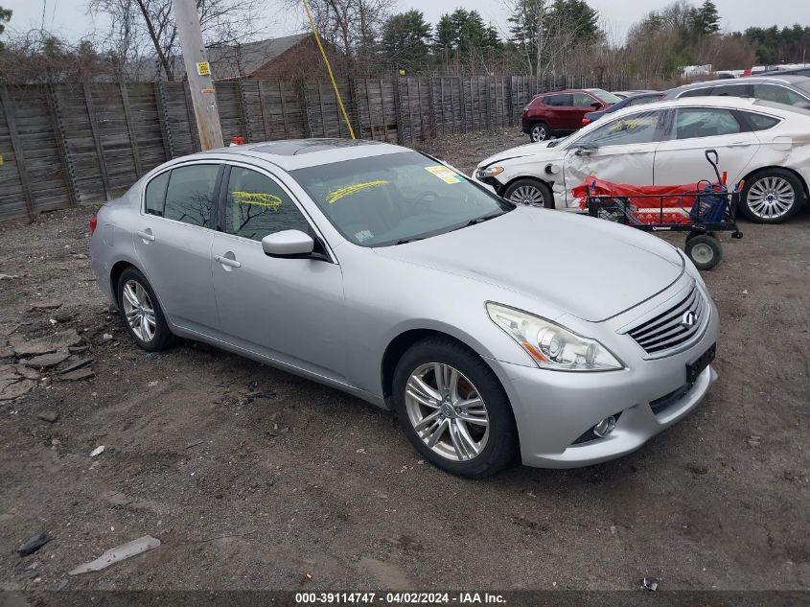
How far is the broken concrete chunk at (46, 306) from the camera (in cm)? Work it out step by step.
Edge pixels: (30, 305), (62, 305)
Physical span ≈ 32.0 cm
Span in pixels = 62 − 30 = 32 px
Focal length ≈ 660 px
Distance from the camera = focal length × physical span ÷ span in pixels = 660 × 32.0 ÷ 32 = 660.0 cm
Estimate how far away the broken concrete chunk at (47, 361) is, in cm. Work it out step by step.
Edge pixels: (25, 364), (69, 355)
Physical span ≈ 37.0 cm
Span in pixels = √((69 − 25)² + (364 − 355)²) = 45 px
Distance from the camera = focal length × physical span ÷ span in pixels = 660 × 37.0 ÷ 45 = 542.7 cm
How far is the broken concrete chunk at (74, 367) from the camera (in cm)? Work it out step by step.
Edge pixels: (60, 373), (91, 358)
Physical span ≈ 27.8 cm
Span in pixels = √((91 − 60)² + (373 − 358)²) = 34 px
Distance from the camera = focal length × physical span ÷ span in pixels = 660 × 27.8 ÷ 34 = 539.6 cm
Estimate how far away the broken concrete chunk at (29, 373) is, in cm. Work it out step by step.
Edge pixels: (14, 366), (41, 376)
Physical span ≈ 22.2 cm
Span in pixels = √((41 − 14)² + (376 − 366)²) = 29 px
Distance from the camera = focal length × physical span ÷ span in pixels = 660 × 22.2 ÷ 29 = 505.2 cm
